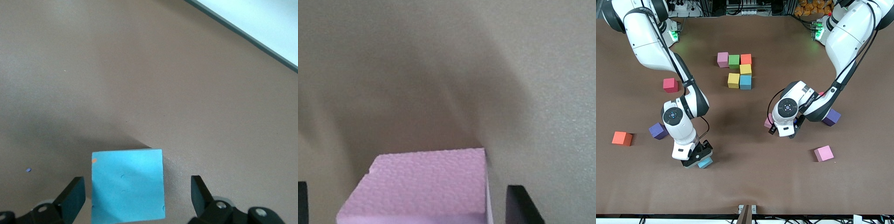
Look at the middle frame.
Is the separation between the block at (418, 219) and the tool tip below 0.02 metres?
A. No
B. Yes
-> A
